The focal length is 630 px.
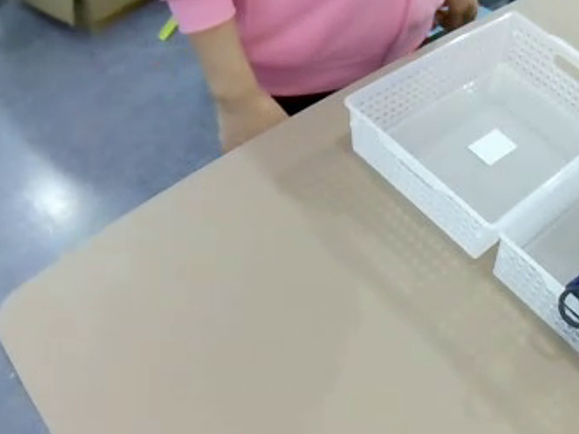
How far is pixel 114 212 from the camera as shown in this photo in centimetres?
180.3

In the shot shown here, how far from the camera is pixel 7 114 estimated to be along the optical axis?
6.830ft

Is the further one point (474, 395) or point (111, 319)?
point (111, 319)

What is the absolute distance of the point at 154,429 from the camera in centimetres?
52.6

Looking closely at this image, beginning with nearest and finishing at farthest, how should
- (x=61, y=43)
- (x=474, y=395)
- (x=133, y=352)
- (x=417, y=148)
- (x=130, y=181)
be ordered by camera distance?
1. (x=474, y=395)
2. (x=133, y=352)
3. (x=417, y=148)
4. (x=130, y=181)
5. (x=61, y=43)

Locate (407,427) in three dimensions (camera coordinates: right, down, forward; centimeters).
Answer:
(10.1, 18.4, 51.8)

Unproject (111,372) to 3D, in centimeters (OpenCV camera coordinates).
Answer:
(-17.0, 14.2, 55.8)

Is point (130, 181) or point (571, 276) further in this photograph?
point (130, 181)

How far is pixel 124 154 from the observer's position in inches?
75.94

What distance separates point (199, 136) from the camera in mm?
1959

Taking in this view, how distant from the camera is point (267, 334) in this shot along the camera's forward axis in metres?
0.576

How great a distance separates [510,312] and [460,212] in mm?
112

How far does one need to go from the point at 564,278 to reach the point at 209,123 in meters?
1.539

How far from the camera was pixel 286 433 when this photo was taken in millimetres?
521

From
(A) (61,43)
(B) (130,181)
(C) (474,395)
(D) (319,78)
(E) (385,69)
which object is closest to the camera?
(C) (474,395)

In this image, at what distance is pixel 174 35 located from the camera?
7.446 ft

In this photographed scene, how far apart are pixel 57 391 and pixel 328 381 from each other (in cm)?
25.6

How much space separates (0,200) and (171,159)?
0.571 meters

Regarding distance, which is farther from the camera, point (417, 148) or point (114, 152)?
point (114, 152)

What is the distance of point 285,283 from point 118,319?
6.61 inches

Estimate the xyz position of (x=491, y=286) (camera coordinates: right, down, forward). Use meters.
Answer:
(0.200, 0.069, 0.596)

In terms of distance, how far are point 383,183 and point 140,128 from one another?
4.813ft

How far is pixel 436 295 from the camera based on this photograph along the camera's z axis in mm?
593
